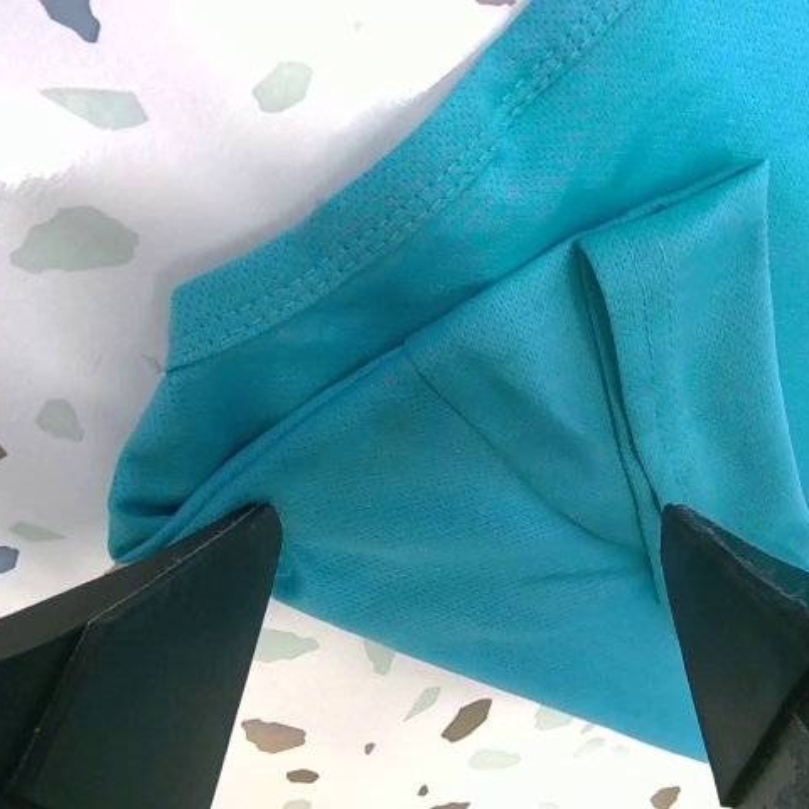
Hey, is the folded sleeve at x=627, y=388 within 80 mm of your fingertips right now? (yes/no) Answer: yes
